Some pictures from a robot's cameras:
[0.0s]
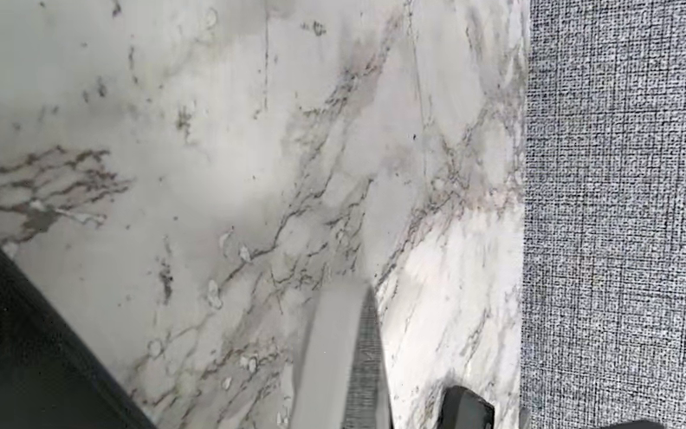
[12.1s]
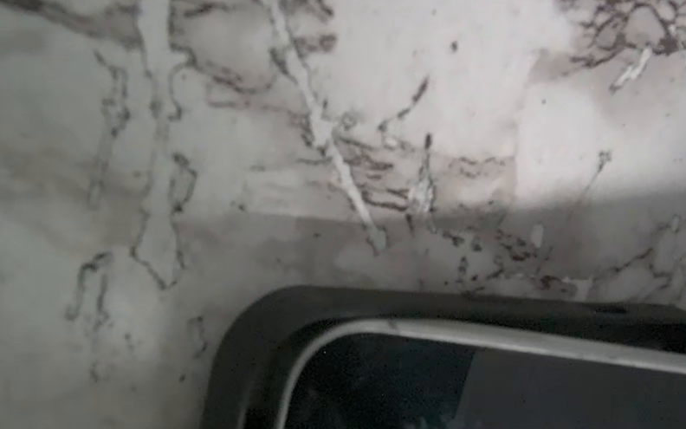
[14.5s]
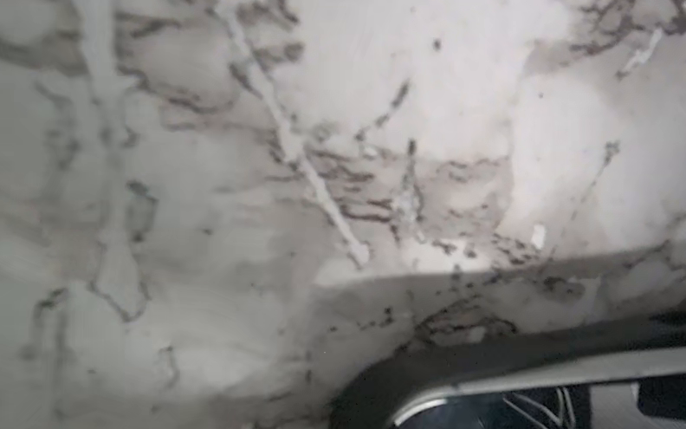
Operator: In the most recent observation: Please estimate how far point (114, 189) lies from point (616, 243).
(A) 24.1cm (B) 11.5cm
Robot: B
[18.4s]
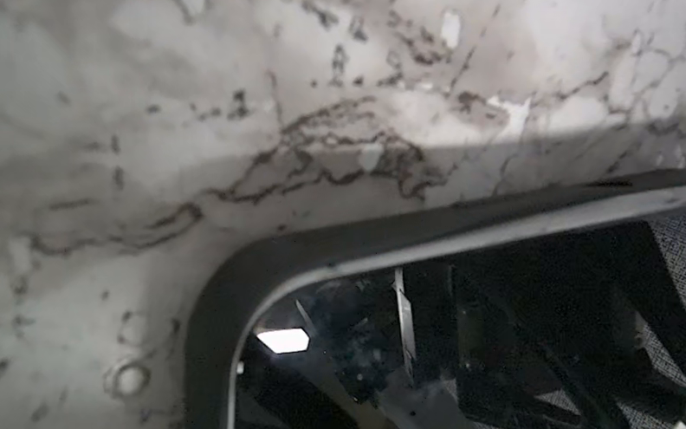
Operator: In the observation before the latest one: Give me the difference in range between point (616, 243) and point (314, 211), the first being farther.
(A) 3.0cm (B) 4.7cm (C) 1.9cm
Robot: B
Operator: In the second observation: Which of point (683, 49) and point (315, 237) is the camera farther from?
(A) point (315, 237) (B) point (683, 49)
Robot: B
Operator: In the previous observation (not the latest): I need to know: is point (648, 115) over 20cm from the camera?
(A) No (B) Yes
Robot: A
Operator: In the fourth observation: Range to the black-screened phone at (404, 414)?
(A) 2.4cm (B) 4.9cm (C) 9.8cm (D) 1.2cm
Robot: C
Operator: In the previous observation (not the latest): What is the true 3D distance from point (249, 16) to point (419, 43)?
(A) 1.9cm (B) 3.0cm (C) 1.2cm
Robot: B
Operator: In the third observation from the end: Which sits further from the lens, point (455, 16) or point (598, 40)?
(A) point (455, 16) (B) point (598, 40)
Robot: B
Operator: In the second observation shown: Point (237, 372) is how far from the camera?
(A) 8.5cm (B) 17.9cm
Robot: A
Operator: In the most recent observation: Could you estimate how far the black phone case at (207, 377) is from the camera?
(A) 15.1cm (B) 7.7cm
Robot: B
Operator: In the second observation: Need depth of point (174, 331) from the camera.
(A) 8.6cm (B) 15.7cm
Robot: A
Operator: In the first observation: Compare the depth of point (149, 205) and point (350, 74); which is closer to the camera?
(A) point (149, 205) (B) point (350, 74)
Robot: A
